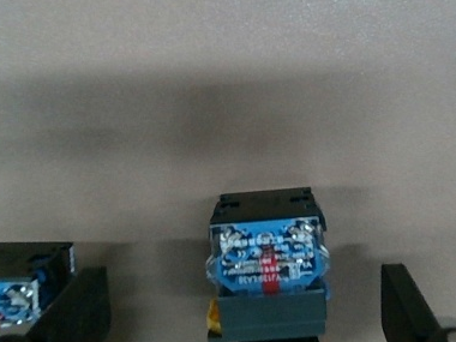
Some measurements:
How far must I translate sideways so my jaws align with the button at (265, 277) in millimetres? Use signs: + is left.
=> -8
